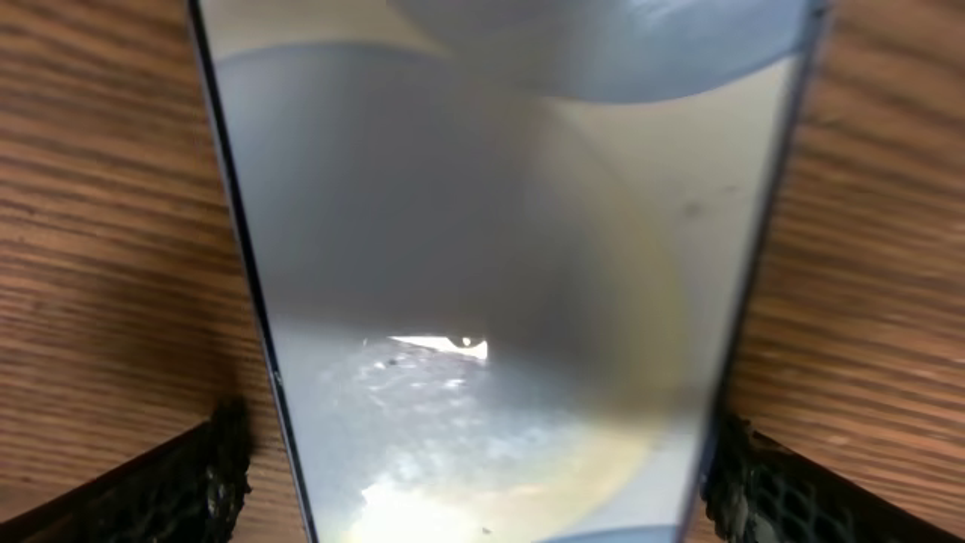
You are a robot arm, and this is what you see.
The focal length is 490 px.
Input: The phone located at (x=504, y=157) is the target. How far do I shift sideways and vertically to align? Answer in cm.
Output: Right by 0.4 centimeters, up by 5.6 centimeters
